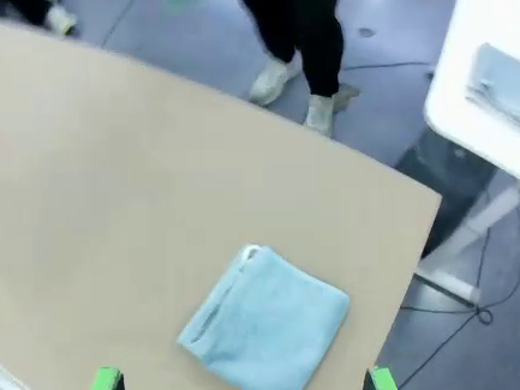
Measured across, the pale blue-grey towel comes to 183 millimeters.
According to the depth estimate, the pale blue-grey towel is 591 millimeters from the camera.
